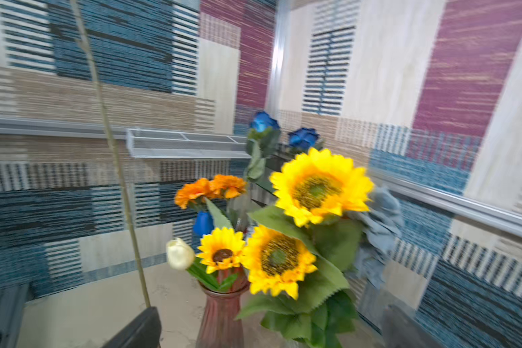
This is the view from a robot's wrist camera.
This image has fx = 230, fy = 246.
A tray lid slides in from the camera's right side. Which is hidden last: the dark ribbed vase or the sunflower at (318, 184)?
A: the dark ribbed vase B: the sunflower
A
In a depth map from this camera where larger values mean farther, would the sunflower have a larger value than the dark ribbed vase?
A: yes B: no
B
In OpenGL-style texture coordinates with v = 0 at the bottom of the image, which has the smaller v, the dark ribbed vase or the sunflower?
A: the dark ribbed vase B: the sunflower
A
If a card slides sideways across the lens and the sunflower is still visible after the dark ribbed vase is hidden, which side did the card come from, left or right?
A: right B: left
B
Suppose a cable pulls the sunflower and the dark ribbed vase toward the lens at the same speed. Does the dark ribbed vase arrive first?
A: no B: yes
A
